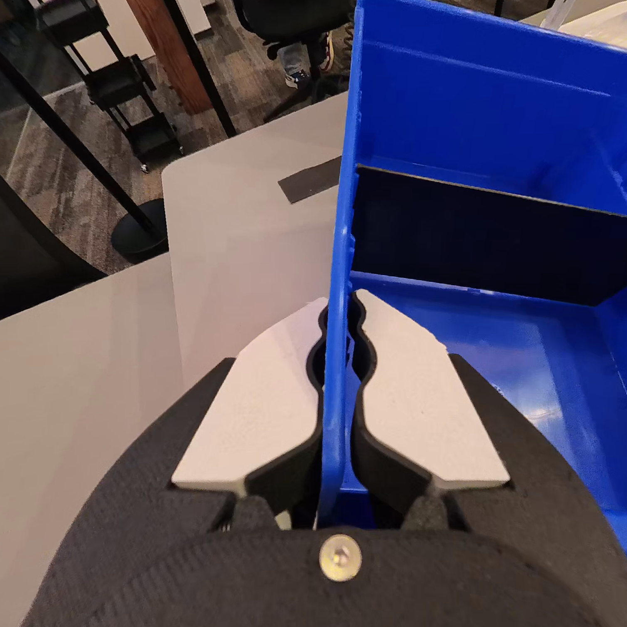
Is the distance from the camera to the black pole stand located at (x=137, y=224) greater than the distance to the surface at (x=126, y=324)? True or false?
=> true
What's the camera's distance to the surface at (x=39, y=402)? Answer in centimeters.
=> Around 47.9 centimeters.
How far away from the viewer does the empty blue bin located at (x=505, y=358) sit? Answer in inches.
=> Roughly 7.6 inches.
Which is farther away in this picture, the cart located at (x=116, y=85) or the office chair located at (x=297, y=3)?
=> The cart is more distant.
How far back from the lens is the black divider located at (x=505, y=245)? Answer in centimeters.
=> About 18.1 centimeters.
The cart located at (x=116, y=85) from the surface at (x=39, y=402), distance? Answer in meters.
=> Around 2.052 meters.
